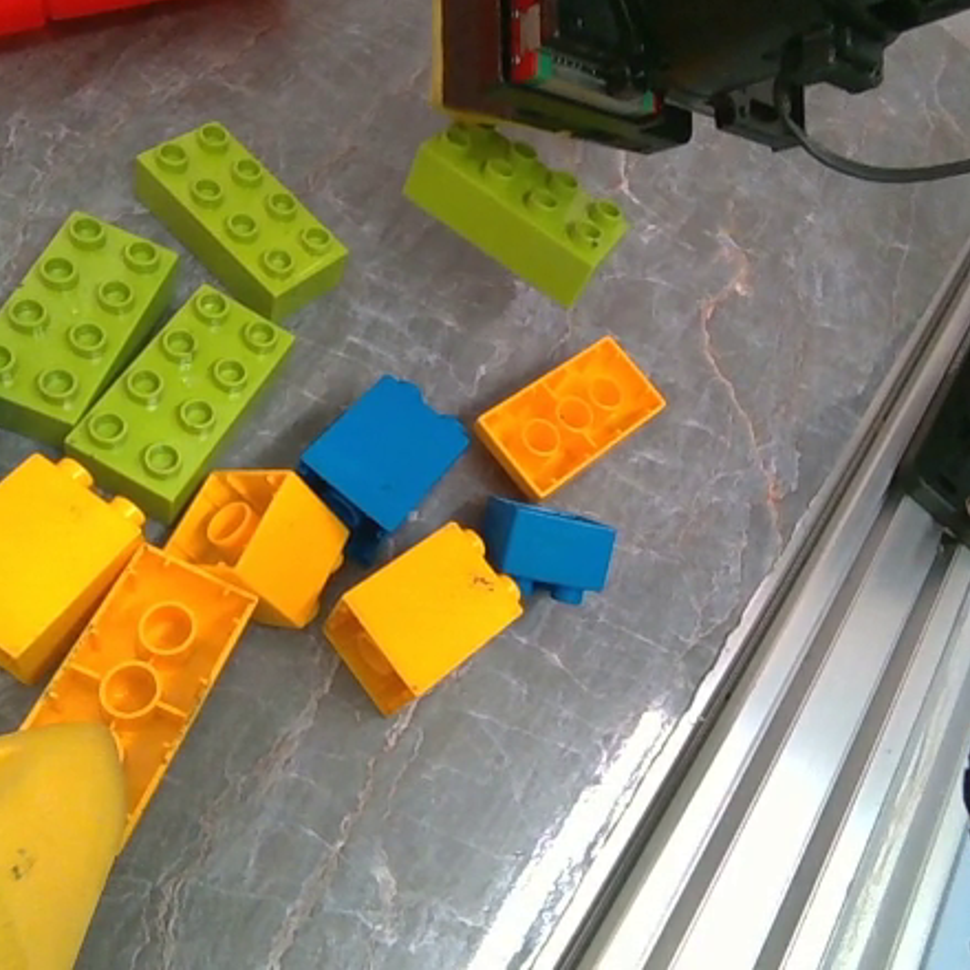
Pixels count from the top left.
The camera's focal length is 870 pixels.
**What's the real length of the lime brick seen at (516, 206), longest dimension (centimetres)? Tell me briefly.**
It's 6.2 centimeters long.

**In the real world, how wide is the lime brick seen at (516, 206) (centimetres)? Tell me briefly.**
Just about 3.2 centimeters.

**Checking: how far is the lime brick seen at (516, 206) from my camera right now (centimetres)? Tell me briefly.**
Roughly 25.6 centimeters.

